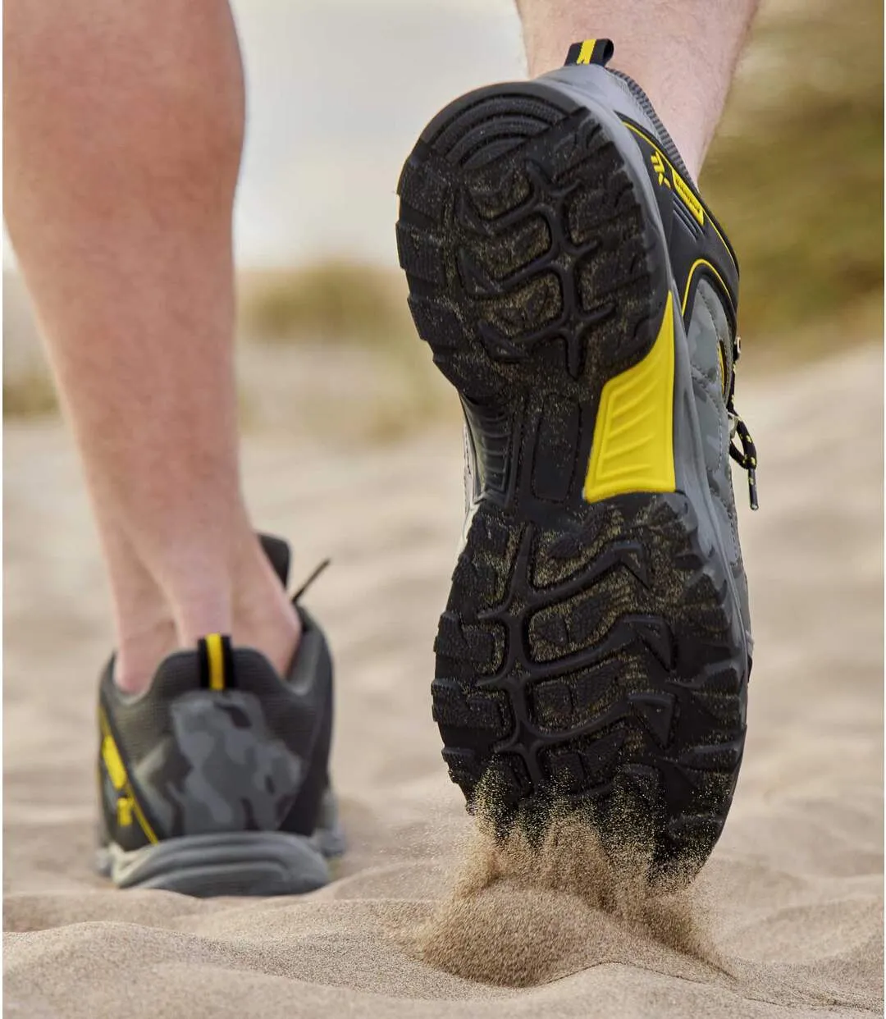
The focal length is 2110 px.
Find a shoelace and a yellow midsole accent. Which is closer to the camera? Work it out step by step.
Shoelace: pixel (742, 434), depth ~ 75.6 cm
Yellow midsole accent: pixel (636, 425), depth ~ 68.2 cm
Compare the depths: 68.2 < 75.6
Answer: yellow midsole accent
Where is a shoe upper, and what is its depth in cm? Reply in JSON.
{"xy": [218, 744], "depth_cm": 89.0}
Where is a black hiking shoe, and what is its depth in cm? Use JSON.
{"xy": [586, 462], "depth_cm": 68.5}
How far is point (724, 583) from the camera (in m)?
0.681
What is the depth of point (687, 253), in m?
0.692
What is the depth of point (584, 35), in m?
0.726
